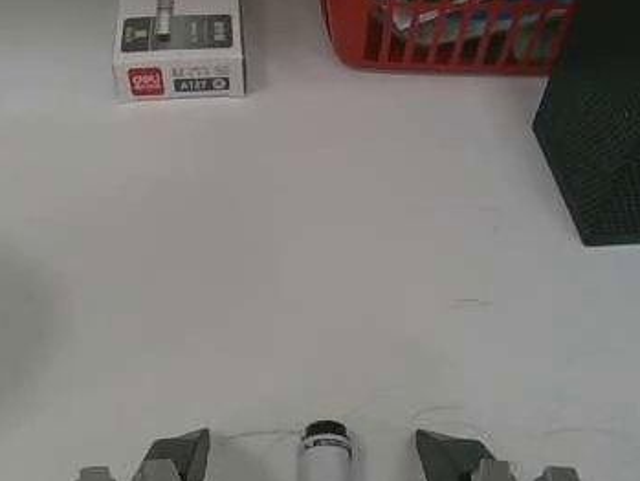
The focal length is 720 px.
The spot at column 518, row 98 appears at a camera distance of 34 centimeters.
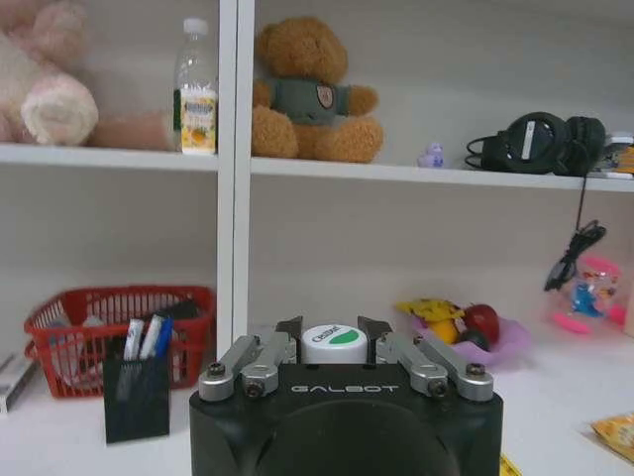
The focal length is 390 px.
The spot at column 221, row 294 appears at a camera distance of 49 centimeters.
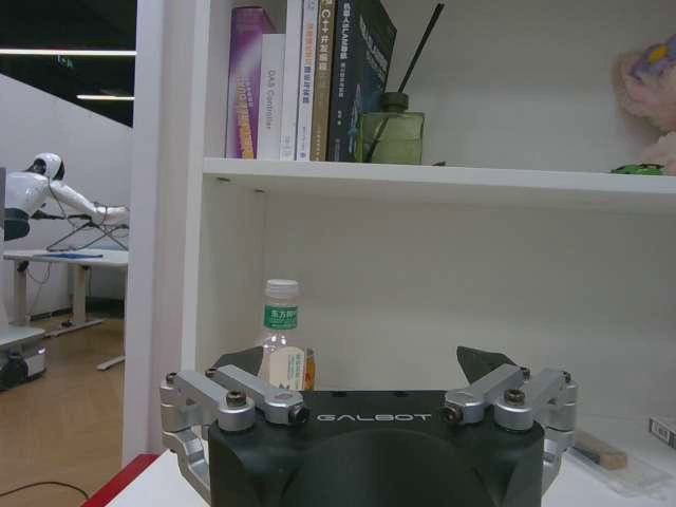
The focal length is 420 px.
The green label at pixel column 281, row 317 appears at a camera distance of 50 centimeters.
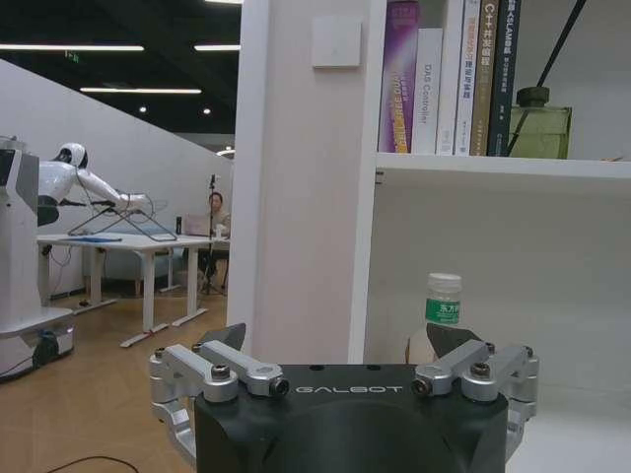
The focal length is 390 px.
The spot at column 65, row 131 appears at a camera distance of 392 centimeters.
